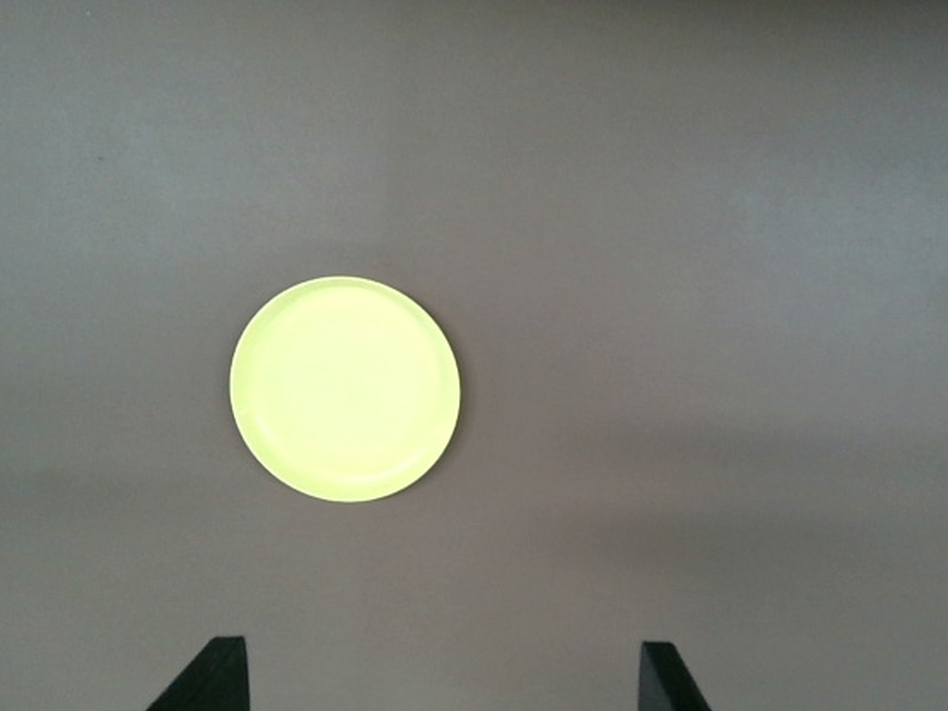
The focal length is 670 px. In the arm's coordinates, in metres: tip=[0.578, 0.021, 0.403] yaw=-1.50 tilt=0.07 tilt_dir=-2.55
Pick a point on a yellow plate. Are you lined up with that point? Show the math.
Yellow plate: pixel (343, 369)
Going straight down, the gripper lands at: (460, 403)
Error right in the image ≈ -0.096 m
Error up in the image ≈ 0.031 m
Image right, in the arm's axes = (cos(yaw), sin(yaw)) = (cos(-1.50), sin(-1.50)) = (0.071, -0.997)
Image up, in the arm's axes = (-sin(yaw), cos(yaw)) = (0.997, 0.071)
Move = error right · image right + error up · image up = -0.096 · (0.071, -0.997) + 0.031 · (0.997, 0.071) = (0.024, 0.098) m
New position = tip + move = (0.578, 0.021) + (0.024, 0.098) = (0.602, 0.119) m
Length of the move = √(0.024² + 0.098²) = 0.101 m
Lined up (within 0.02 m)? 0.101 ≥ 0.02, so no
